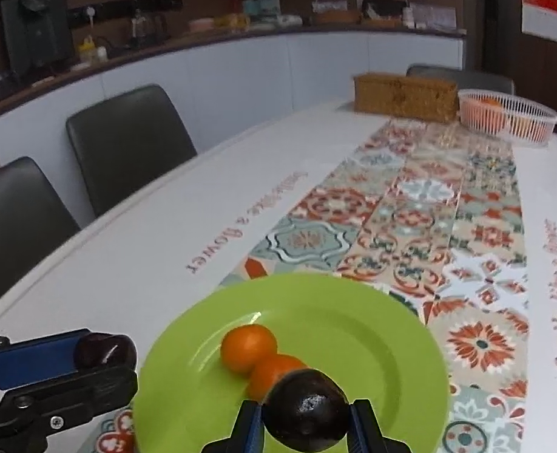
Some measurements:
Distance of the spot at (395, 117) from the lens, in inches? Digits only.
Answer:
34.5
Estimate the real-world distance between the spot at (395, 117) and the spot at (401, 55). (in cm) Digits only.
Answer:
99.9
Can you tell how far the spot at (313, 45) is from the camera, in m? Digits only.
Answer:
1.805
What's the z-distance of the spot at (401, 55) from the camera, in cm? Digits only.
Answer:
163.5
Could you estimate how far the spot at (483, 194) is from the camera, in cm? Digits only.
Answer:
48.8
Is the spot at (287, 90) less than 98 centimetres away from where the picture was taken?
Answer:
no
